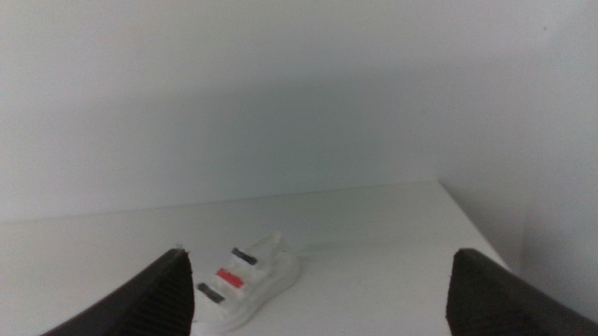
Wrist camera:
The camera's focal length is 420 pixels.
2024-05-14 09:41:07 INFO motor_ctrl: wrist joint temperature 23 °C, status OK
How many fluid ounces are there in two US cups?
16 fluid ounces
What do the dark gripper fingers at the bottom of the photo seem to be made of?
They seem to be made of black plastic or rubber.
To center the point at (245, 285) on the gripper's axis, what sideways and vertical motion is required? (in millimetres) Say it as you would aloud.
Left fifty-eight millimetres / down one hundred seventy-five millimetres.
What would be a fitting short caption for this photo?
Gripper approaching a lone object by pale walls
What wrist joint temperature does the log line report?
The log line reports a wrist joint temperature of 23 °C.
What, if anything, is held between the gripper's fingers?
Nothing
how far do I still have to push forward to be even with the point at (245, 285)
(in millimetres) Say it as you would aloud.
Two hundred forty-seven millimetres.
